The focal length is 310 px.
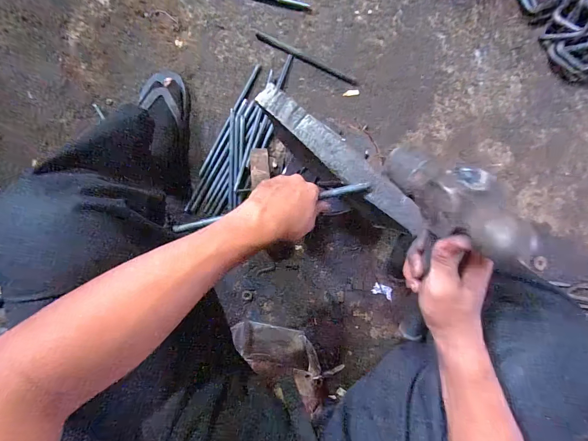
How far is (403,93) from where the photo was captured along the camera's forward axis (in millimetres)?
823

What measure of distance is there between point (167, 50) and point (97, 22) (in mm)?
165

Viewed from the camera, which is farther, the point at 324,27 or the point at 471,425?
the point at 324,27

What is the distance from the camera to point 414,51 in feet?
2.706

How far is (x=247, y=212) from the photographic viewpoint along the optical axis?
329 millimetres

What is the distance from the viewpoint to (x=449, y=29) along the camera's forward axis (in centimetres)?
83.8

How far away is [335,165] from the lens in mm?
442

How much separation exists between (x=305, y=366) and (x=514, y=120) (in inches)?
34.97

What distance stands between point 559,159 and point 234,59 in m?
0.953

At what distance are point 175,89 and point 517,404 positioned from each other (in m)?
1.169

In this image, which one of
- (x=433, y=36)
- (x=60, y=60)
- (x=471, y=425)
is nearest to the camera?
(x=471, y=425)

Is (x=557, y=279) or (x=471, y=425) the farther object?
(x=557, y=279)

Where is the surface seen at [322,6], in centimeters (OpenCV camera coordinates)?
(7.3, -54.1, 77.5)

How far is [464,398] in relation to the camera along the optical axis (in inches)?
10.96

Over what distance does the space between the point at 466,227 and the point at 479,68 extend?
0.859 m

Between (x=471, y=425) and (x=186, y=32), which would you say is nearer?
(x=471, y=425)

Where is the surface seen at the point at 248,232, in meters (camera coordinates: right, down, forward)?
(-0.046, 0.012, 0.312)

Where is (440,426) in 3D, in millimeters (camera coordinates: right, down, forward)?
(156, 220, 326)

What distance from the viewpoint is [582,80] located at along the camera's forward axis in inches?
34.24

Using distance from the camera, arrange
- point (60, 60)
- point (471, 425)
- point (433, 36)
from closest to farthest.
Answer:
point (471, 425) → point (60, 60) → point (433, 36)

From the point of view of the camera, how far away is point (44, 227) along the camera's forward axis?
1.844 feet

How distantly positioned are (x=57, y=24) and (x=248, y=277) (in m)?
0.729

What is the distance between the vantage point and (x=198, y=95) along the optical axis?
2.434ft
